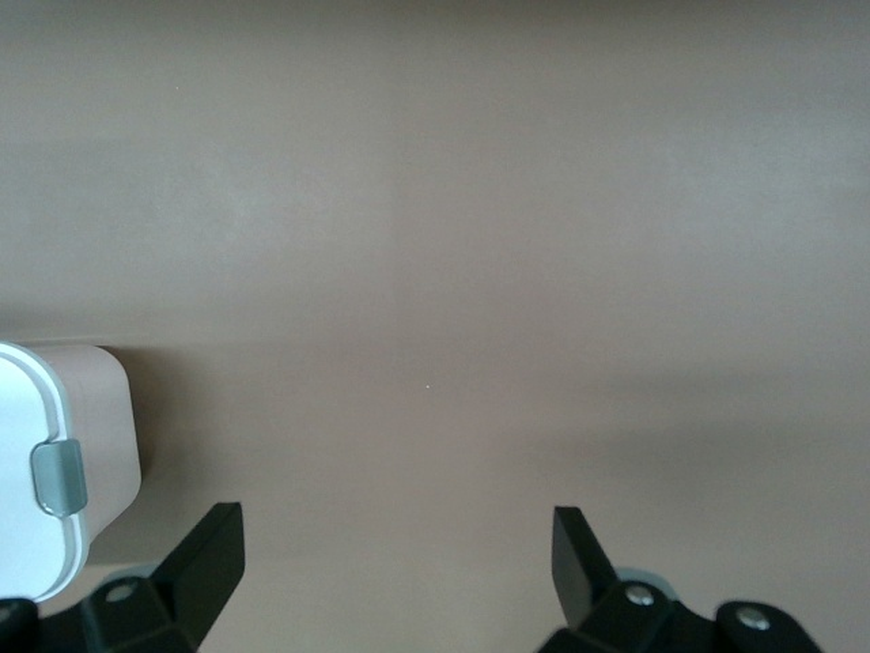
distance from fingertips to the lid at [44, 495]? 430mm.
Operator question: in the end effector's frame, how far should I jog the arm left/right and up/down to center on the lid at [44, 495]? Left by 319mm; down by 112mm.
